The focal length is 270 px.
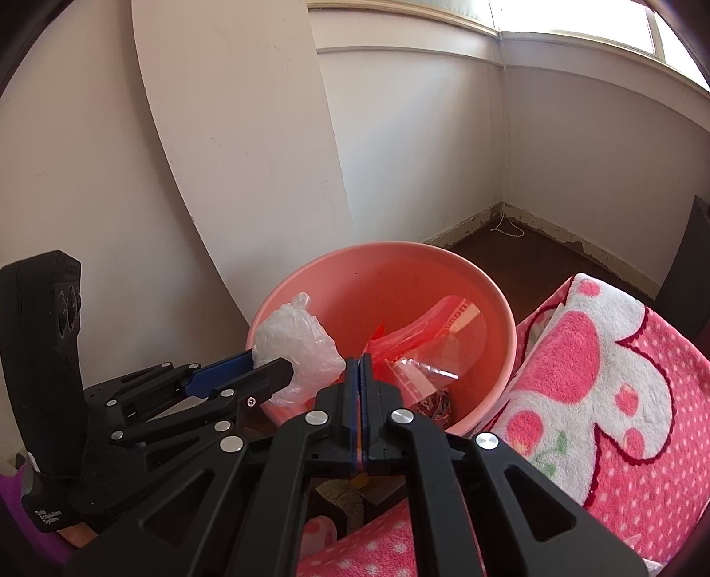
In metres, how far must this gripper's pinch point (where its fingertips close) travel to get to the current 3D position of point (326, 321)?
0.194

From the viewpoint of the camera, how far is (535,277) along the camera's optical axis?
0.936 meters

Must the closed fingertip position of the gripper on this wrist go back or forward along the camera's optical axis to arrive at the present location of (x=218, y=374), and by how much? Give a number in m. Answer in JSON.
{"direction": "forward", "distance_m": 0.021}

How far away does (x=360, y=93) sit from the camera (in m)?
0.614

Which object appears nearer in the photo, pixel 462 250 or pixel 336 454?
pixel 336 454

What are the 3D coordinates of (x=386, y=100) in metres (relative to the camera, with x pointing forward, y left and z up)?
(0.664, -0.090, 0.572)

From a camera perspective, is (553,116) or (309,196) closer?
(309,196)

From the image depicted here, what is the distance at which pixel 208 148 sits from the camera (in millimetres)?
319

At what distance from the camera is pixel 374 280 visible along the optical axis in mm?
317

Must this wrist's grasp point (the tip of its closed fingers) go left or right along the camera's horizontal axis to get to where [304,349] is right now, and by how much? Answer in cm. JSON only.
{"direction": "left", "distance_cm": 3.3}

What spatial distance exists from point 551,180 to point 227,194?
1278 millimetres

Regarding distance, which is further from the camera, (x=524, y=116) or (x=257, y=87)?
(x=524, y=116)

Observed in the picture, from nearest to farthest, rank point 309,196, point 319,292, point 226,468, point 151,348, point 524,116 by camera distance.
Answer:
point 226,468 < point 319,292 < point 309,196 < point 151,348 < point 524,116

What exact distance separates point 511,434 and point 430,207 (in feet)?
3.172

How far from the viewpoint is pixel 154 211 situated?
39.2 centimetres

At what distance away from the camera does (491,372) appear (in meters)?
0.192

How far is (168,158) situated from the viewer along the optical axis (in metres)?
0.290

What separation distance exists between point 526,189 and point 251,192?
1.261 m

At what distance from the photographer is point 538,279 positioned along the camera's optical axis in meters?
0.923

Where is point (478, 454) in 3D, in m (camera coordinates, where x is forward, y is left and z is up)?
(0.059, -0.033, -0.043)

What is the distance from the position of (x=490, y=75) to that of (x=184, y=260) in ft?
4.295

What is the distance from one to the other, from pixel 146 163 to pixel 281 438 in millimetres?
521

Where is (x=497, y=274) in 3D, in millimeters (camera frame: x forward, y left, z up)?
(987, -561, 70)

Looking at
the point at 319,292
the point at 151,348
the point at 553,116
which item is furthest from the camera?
the point at 553,116

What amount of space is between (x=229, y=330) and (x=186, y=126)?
48.1 centimetres

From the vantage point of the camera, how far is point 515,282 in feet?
3.076

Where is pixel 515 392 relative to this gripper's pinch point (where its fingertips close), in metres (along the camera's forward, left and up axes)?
(0.048, -0.124, -0.041)
